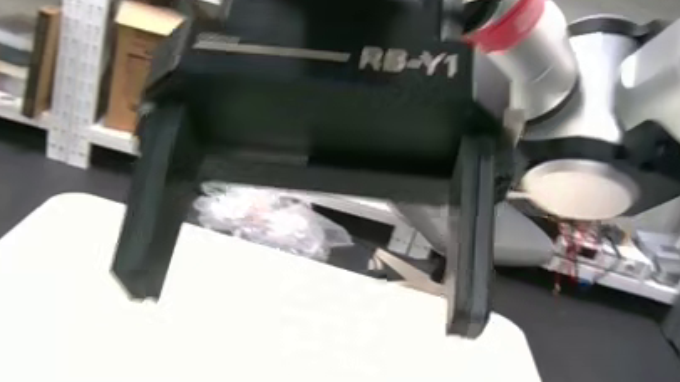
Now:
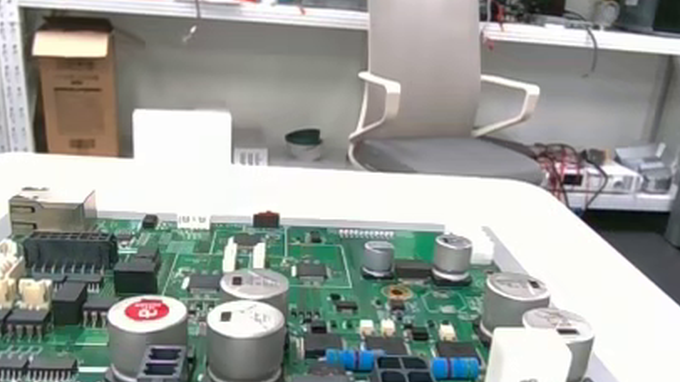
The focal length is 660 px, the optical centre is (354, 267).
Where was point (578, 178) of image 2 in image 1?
[593, 252]
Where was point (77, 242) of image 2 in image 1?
out of view
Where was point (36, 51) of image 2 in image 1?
[119, 18]
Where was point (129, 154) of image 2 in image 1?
hidden
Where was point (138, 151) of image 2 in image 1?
hidden
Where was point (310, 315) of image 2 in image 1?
out of view
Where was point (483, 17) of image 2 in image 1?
hidden
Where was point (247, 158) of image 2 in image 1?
hidden
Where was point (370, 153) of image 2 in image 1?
hidden
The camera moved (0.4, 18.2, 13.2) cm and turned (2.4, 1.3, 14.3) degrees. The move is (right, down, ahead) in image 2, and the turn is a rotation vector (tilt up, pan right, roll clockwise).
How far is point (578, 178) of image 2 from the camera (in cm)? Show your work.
Match in image 1: (593, 252)
Lens distortion: small
Corrected for the turn = (593, 252) rotated by (-2.4, -1.3, -14.3) degrees = (568, 223)
Parallax in y = 223 - 178 = 45 px
Pixels from centre = 223 - 267 = -44 px
Depth = (focal length × move down - pixels from centre × move ahead) / parallax = (660 × 18.2 - (-44) × 13.2) / 45 = (12012 - (-580.8)) / 45 = 12592.8 / 45 = 279.8 cm
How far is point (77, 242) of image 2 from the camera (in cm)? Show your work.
Match in image 1: out of view, so can't triangulate
Depth ≈ 21.1 cm
